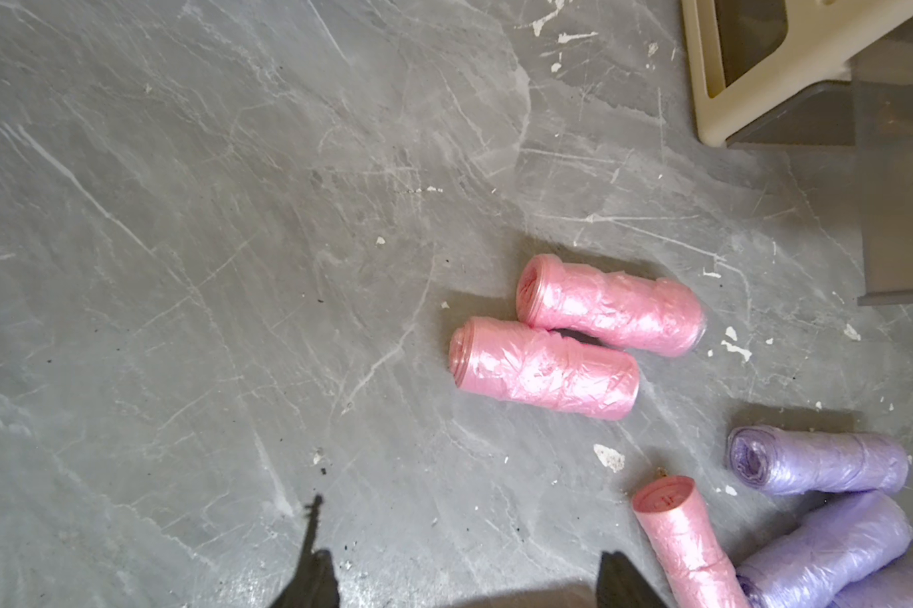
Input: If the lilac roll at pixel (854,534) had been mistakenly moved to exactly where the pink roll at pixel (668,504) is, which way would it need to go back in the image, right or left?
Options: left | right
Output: right
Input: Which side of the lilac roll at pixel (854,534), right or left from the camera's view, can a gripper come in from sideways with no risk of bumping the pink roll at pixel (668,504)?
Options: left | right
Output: right
